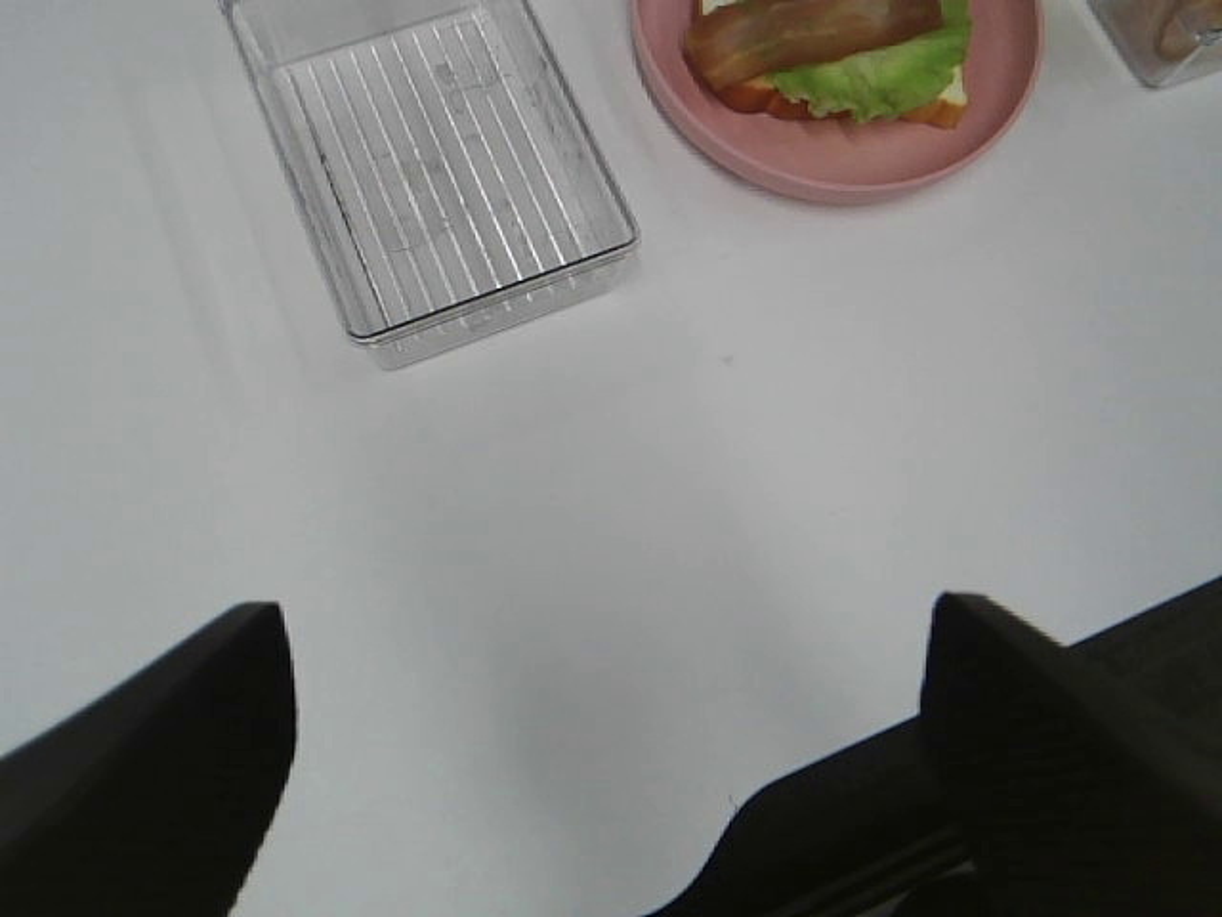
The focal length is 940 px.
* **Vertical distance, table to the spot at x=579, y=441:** 0.0 cm.
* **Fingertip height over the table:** 28.6 cm.
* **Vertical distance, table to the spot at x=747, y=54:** 3.3 cm.
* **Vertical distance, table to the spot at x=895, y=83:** 2.9 cm.
